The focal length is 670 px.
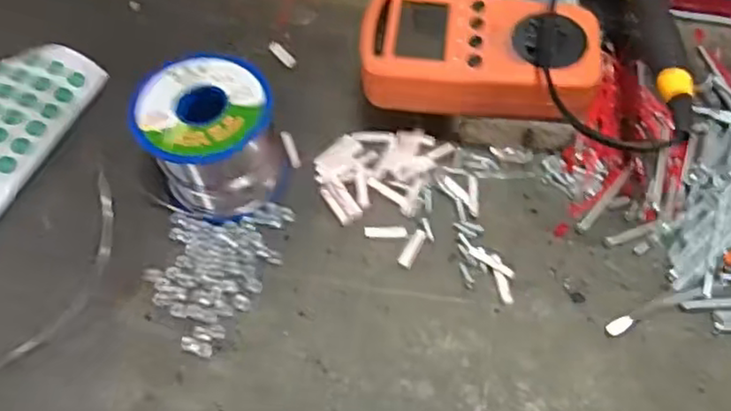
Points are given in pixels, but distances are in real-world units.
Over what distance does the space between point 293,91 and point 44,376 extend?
20.0cm

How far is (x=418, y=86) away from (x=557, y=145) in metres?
0.095

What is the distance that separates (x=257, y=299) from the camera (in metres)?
0.359

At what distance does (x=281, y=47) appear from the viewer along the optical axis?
0.439 m

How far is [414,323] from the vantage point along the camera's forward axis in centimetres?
34.9

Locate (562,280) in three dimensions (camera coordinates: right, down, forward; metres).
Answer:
(0.107, 0.040, 0.356)

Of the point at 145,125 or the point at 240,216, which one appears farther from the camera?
the point at 240,216

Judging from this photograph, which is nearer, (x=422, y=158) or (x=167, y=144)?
(x=167, y=144)

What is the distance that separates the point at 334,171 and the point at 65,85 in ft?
0.551

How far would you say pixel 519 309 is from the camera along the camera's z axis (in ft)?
1.143

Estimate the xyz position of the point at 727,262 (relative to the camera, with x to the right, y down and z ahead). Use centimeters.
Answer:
(19.5, 3.1, 34.3)

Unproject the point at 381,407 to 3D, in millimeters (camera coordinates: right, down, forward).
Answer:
(9, 96, 331)

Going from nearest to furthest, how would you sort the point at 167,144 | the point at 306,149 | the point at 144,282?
the point at 167,144 → the point at 144,282 → the point at 306,149

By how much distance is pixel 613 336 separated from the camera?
335 mm

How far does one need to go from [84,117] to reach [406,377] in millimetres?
242

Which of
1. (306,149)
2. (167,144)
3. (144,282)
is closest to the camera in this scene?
(167,144)

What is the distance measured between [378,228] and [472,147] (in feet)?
0.248

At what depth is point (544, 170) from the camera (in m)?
0.386

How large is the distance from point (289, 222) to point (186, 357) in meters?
0.084

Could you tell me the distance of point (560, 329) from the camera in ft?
1.122

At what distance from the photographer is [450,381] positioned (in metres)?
0.335

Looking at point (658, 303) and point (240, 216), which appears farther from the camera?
point (240, 216)

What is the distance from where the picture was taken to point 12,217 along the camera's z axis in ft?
1.276
